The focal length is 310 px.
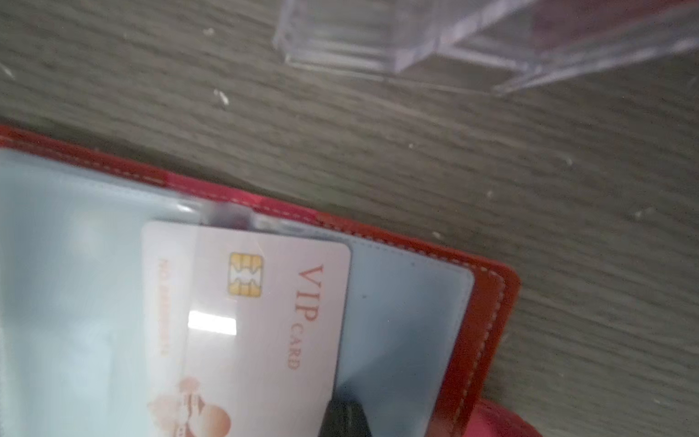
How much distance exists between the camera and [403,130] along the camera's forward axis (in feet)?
0.27

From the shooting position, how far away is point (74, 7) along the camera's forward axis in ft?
0.27

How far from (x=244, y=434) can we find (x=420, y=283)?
69 millimetres

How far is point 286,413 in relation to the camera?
3.52 inches

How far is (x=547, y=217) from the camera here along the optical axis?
8.5cm

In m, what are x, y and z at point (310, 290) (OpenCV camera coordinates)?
(-0.011, 0.019, 0.086)

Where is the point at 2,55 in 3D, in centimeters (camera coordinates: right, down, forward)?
(-9.4, -4.1, 8.5)

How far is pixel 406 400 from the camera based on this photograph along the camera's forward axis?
0.289 ft

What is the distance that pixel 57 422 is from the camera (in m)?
0.09

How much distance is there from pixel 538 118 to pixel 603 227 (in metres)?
0.03

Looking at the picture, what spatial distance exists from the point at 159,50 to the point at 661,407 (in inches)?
6.82

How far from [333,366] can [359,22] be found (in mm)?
86

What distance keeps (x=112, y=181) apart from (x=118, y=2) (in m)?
0.04

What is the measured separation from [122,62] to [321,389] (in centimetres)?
10.0

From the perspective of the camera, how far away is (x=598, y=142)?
3.20 inches

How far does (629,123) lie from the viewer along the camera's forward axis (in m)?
0.08

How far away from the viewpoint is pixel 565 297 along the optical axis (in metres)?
0.09

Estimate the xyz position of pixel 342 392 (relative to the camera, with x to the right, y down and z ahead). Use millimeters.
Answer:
(-2, 49, 89)
